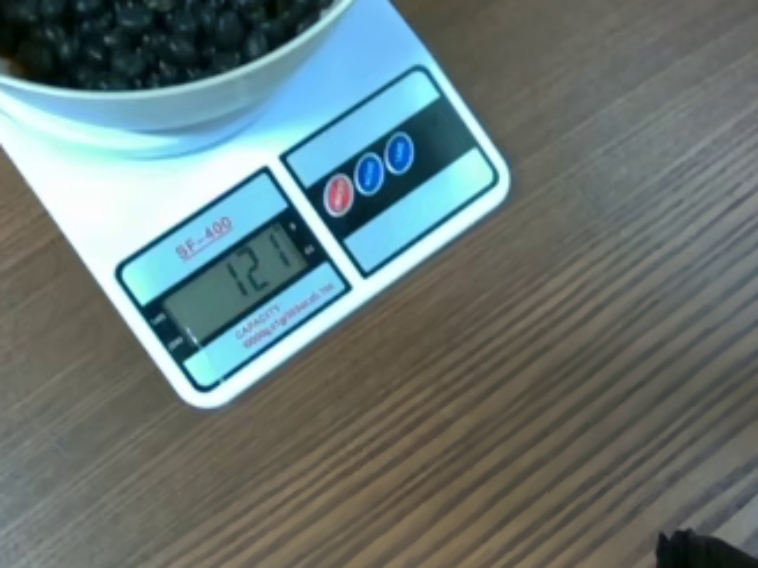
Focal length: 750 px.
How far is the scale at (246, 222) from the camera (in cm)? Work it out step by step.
Actual size ≈ 15.0 cm
Opposite edges: (77, 248), (403, 18)
Size in pixels = sqrt((403 - 77)^2 + (248 - 18)^2) = 399 px
Depth = focal length * actual size / size in pixels = 750 * 15.0 / 399 = 28.2 cm
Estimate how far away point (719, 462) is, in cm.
29.7
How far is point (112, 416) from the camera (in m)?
0.279
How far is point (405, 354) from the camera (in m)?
0.292
